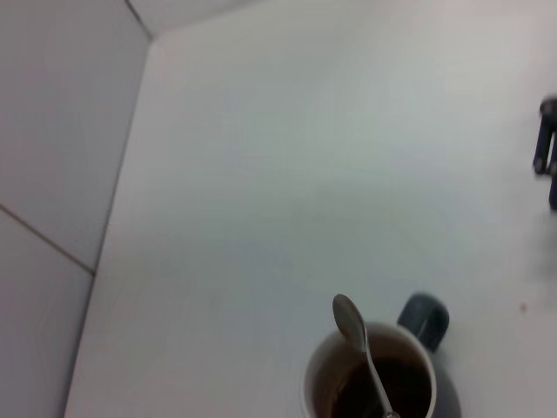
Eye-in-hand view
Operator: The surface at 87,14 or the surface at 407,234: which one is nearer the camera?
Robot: The surface at 407,234
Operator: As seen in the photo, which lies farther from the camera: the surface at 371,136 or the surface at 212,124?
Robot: The surface at 212,124
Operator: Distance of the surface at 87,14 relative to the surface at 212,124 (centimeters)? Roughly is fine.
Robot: 22 centimetres
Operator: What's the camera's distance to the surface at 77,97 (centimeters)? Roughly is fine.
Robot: 61 centimetres
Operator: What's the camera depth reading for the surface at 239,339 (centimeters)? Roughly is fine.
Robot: 46 centimetres
